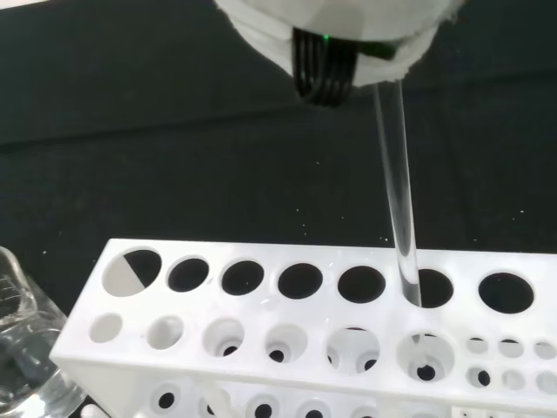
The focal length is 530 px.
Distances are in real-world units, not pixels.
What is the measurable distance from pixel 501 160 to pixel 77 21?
56.5cm

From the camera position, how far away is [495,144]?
16.21 inches

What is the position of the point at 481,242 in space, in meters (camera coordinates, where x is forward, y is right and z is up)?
(0.355, 0.133, -0.022)

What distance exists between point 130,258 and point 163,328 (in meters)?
0.054

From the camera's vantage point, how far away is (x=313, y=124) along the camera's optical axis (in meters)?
0.470

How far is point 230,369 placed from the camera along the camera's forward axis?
227mm

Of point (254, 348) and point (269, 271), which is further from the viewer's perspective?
point (269, 271)

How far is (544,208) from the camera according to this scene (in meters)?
0.364

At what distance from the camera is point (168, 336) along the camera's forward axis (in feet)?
0.837

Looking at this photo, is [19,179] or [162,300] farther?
[19,179]

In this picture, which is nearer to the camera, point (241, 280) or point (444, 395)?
point (444, 395)

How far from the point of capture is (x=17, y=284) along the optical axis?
0.274 metres

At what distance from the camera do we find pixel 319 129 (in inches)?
18.26

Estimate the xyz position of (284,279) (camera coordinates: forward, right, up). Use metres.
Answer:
(0.265, 0.002, -0.035)

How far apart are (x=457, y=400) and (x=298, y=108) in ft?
1.100

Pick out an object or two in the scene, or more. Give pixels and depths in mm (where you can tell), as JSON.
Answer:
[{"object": "white test tube rack", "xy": [287, 335], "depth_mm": 248}, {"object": "glass rod", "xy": [398, 206]}]

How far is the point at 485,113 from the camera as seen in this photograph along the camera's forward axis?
43.7 centimetres

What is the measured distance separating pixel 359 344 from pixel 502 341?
0.333 feet
